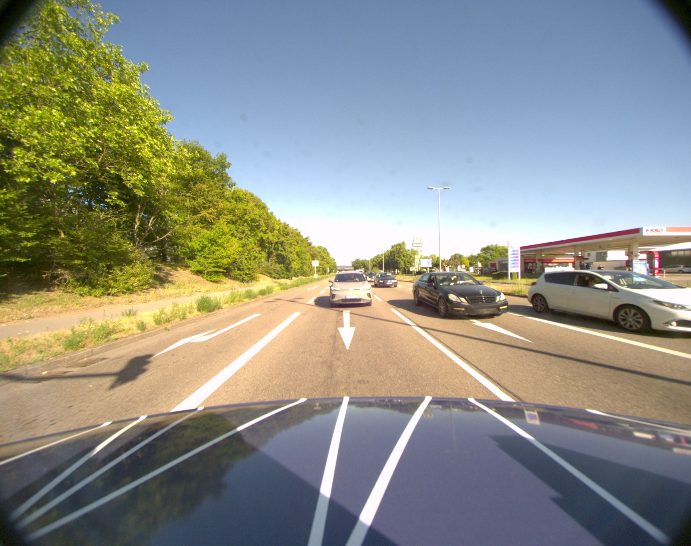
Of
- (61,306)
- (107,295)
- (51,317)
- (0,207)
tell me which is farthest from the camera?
(107,295)

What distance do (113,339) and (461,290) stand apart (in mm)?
9994

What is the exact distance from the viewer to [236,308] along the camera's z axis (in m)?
11.7

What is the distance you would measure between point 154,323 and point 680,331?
41.2 ft

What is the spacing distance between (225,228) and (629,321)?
2345 centimetres

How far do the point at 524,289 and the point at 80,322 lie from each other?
19.3 meters

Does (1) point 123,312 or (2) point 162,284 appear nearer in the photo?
(1) point 123,312

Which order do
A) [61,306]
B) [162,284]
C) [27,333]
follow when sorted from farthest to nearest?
[162,284]
[61,306]
[27,333]

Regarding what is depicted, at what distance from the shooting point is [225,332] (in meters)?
7.27

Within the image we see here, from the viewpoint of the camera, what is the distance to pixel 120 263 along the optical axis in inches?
482

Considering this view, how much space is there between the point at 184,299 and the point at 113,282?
11.0 ft

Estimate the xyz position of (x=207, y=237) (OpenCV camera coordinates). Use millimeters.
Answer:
(-12383, -3387, 21468)

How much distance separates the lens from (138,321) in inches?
310

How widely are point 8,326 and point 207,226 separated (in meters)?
17.5

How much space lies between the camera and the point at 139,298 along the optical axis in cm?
1227

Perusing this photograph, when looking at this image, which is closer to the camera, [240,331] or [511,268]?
[240,331]

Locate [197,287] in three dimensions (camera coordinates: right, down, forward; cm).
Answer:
(-1100, 88, 1784)

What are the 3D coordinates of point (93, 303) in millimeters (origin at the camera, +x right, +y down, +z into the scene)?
(-10510, 1148, 10062)

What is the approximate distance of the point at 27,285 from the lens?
9425 mm

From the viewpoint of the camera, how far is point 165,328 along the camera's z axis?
7.38 metres

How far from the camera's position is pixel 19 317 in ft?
24.7

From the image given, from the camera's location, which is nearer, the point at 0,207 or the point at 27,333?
the point at 27,333

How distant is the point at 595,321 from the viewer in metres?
6.35
